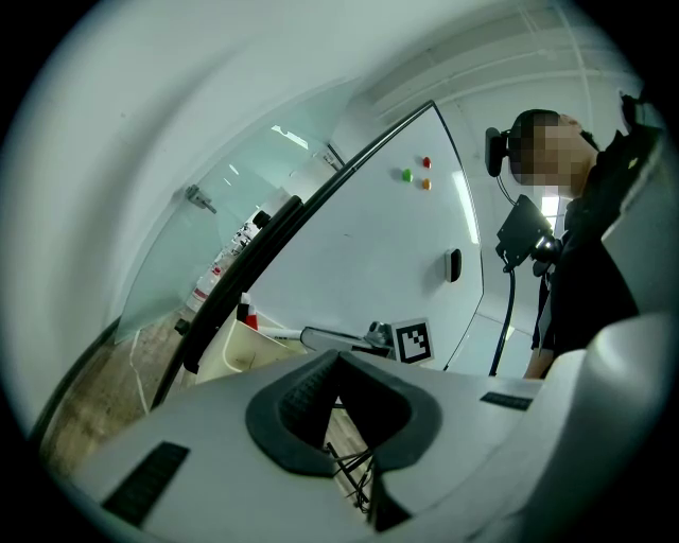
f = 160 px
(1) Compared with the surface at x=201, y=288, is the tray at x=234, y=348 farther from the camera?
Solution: No
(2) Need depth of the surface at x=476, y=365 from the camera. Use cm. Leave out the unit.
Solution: 200.1
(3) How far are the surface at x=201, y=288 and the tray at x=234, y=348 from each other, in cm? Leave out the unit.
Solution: 157.4
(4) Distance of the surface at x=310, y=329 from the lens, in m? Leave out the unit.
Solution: 0.222
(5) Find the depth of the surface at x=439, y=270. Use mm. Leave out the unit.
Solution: 458
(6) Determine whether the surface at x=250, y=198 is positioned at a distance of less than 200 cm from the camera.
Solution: Yes
